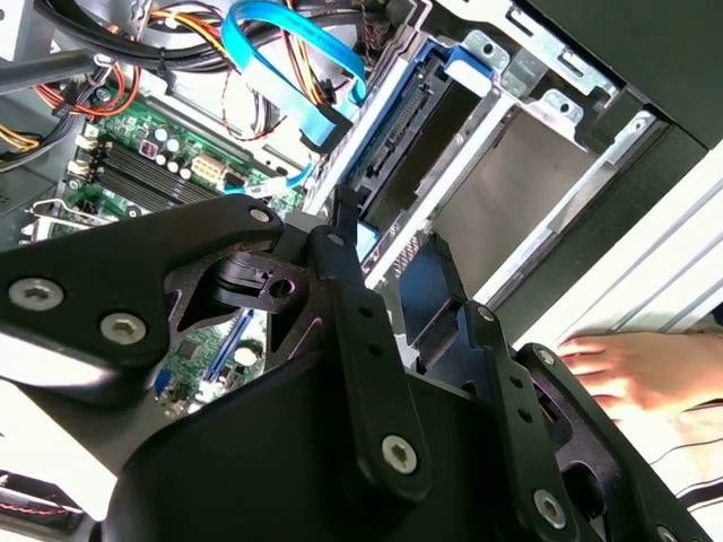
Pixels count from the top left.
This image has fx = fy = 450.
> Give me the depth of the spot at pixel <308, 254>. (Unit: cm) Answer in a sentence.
The estimated depth of the spot at pixel <308, 254> from the camera is 11.3 cm.
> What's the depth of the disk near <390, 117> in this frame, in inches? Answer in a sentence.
The range from the camera to the disk near <390, 117> is 6.8 in.
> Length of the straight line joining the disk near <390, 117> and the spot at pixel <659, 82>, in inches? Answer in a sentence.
The direct distance between the disk near <390, 117> and the spot at pixel <659, 82> works out to 3.5 in.
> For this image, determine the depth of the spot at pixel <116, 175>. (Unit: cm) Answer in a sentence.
From the viewpoint of this photo, the spot at pixel <116, 175> is 31.2 cm away.
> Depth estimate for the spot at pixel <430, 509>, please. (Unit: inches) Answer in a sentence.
From where the picture was taken, the spot at pixel <430, 509> is about 2.6 in away.
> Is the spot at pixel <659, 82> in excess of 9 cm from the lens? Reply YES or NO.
YES
